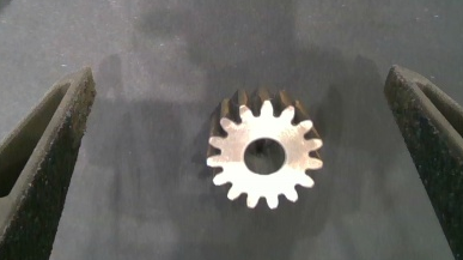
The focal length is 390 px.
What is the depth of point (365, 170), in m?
0.166
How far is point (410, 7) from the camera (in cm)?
14.6
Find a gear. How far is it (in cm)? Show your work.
Location: (259, 118)
Opposite edges: (209, 149), (317, 149)
Size in the image = 317 - 209 = 108 px
Physical size: about 3.9 cm
Depth = focal length * physical size / size in the image = 390 * 3.9 / 108 = 14.1 cm
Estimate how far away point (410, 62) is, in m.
0.152
